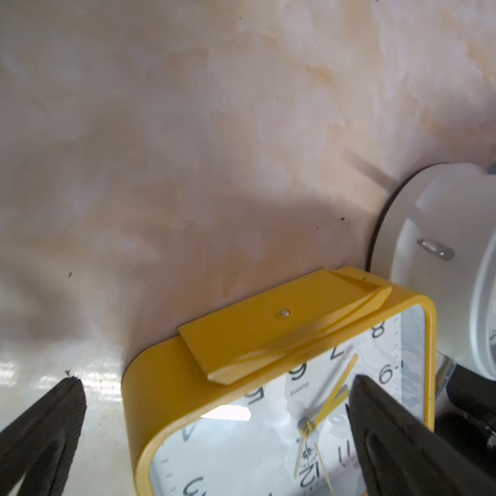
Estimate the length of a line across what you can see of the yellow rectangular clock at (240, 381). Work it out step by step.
Physical span ≈ 15.0 cm
Edges: (122, 381), (433, 381)
Span in pixels = 433 - 122 = 311 px
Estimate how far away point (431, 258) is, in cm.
14.1
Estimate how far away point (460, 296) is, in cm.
13.1
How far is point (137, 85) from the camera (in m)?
0.103
